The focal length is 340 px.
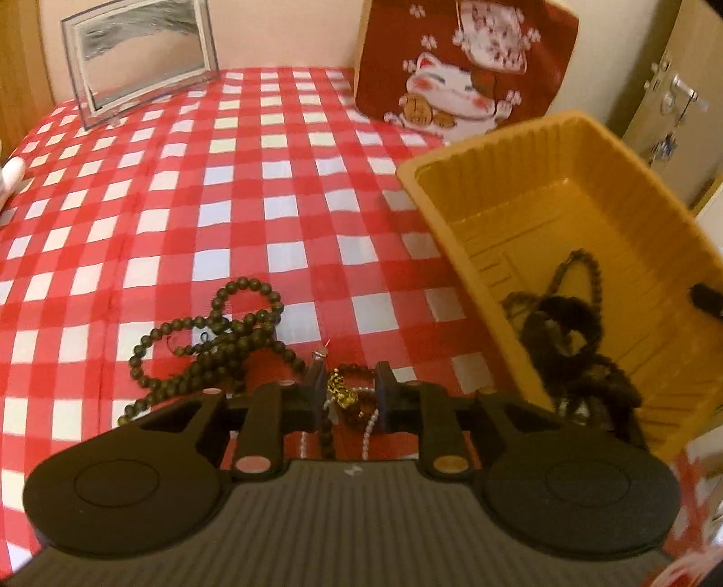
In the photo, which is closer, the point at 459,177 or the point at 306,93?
the point at 459,177

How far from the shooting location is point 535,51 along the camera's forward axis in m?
0.250

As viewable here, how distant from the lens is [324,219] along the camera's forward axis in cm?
25.7

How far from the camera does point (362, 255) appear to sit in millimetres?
240

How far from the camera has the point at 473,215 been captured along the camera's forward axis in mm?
268

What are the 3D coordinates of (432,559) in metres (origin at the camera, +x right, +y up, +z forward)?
(0.012, -0.040, 0.036)

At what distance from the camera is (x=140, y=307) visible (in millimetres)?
190

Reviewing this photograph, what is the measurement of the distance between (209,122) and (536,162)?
13.53 inches

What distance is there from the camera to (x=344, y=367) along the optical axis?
191mm

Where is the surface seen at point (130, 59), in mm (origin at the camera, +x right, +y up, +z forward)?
(-288, 295, 289)

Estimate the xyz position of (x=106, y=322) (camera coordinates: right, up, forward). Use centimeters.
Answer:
(-16.2, -2.4, 17.8)

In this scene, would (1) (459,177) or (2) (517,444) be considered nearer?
(2) (517,444)

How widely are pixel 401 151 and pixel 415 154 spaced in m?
0.016

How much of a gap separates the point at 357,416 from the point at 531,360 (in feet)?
0.326

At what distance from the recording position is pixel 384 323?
212 mm

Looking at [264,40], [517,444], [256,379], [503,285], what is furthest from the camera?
[264,40]

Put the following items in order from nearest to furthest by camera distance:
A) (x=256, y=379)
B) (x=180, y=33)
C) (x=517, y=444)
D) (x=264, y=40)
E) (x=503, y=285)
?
1. (x=517, y=444)
2. (x=256, y=379)
3. (x=503, y=285)
4. (x=180, y=33)
5. (x=264, y=40)

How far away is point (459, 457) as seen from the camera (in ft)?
0.202

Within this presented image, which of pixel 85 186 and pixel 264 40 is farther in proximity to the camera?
pixel 264 40

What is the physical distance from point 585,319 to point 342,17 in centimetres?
52.5

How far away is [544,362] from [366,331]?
0.107 metres

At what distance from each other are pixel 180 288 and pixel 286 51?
0.446 meters

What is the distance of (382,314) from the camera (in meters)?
0.215
